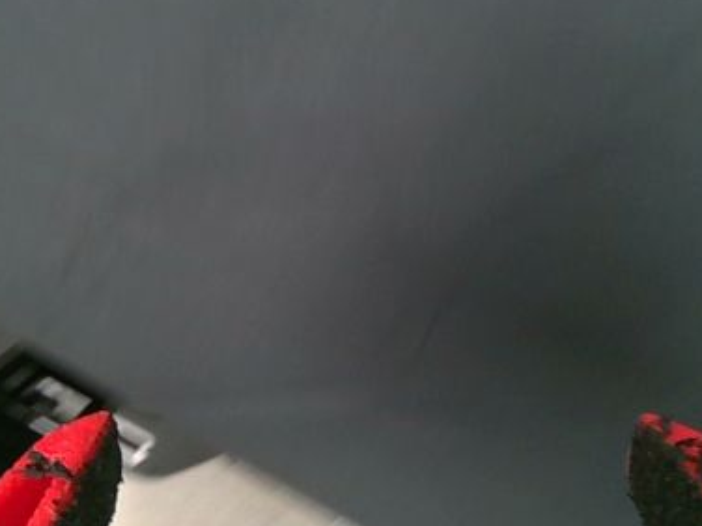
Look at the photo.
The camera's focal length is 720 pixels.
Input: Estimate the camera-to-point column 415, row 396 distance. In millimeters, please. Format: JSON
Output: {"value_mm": 256}
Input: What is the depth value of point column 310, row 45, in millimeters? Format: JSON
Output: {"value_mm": 202}
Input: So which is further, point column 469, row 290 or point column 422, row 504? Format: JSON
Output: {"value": "point column 422, row 504"}
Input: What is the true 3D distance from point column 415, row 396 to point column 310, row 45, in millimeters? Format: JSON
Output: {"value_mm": 126}
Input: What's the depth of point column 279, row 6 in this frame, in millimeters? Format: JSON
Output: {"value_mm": 199}
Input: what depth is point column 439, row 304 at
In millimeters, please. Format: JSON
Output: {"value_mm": 239}
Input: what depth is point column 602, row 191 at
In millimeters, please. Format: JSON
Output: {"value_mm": 215}
